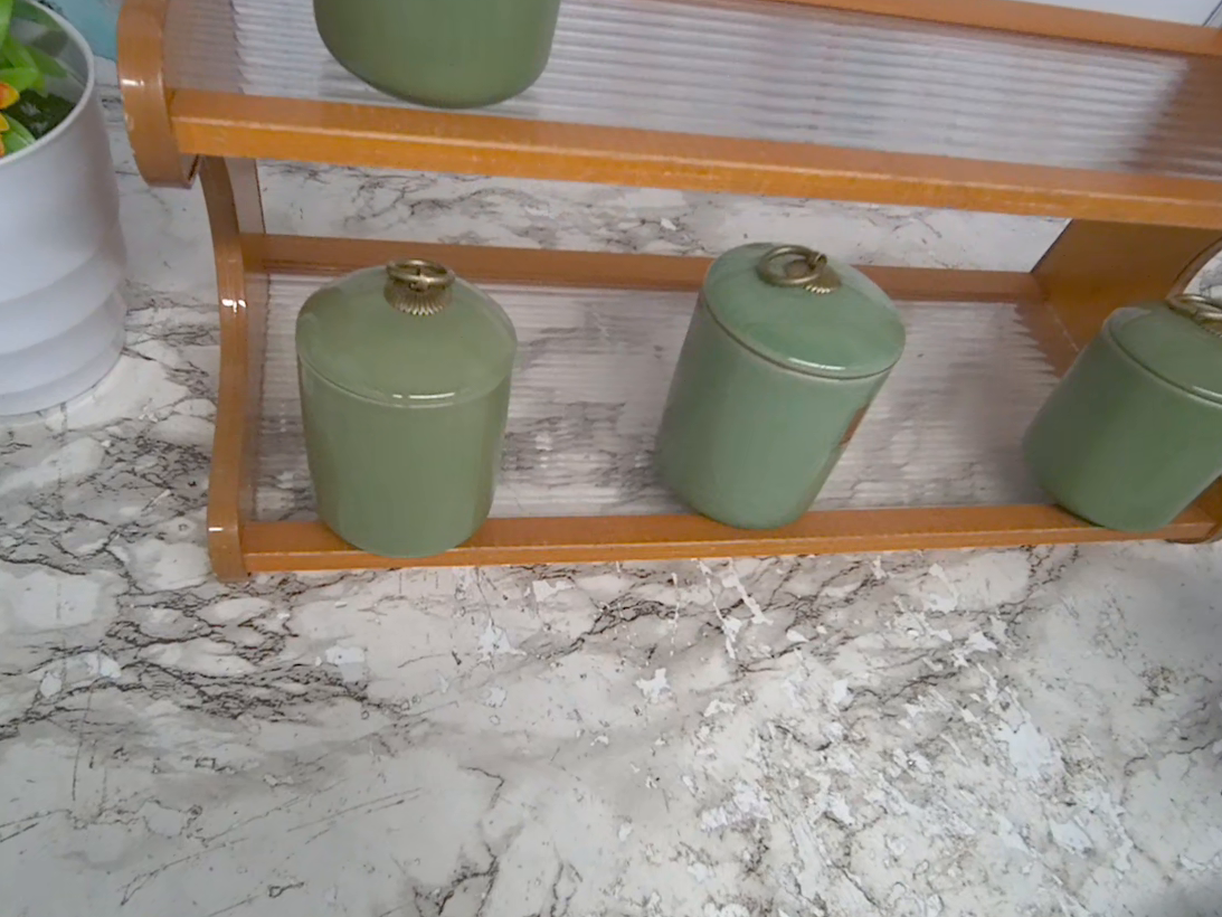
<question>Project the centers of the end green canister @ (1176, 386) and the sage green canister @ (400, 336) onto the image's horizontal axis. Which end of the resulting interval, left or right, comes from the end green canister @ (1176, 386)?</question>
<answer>right</answer>
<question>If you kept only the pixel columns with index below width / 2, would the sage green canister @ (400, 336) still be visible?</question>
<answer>yes</answer>
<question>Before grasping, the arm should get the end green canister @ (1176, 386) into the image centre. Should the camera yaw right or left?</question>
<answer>right</answer>
